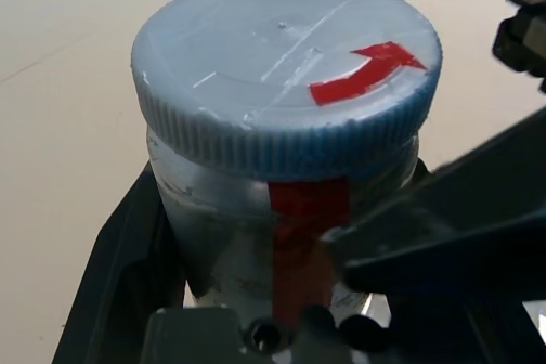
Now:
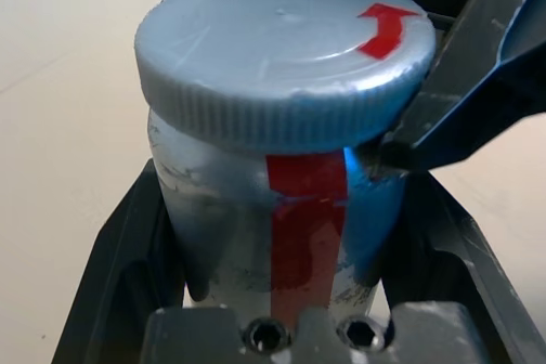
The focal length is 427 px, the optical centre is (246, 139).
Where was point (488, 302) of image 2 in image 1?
on the gripper
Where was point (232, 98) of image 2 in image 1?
moved
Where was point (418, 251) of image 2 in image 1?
on the gripper
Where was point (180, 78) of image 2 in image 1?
moved
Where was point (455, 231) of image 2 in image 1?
on the gripper
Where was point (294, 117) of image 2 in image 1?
moved
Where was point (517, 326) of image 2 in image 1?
on the gripper
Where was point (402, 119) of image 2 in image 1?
on the gripper
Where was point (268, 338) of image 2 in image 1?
on the gripper
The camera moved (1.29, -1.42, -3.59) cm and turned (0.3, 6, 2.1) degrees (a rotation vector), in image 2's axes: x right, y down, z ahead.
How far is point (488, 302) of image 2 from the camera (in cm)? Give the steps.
Match in image 1: it moves with the camera, so can't triangulate
Depth by eye ≈ 6.9 cm
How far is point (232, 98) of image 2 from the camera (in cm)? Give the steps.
Match in image 1: it moved, so can't triangulate
Depth by eye ≈ 6.7 cm
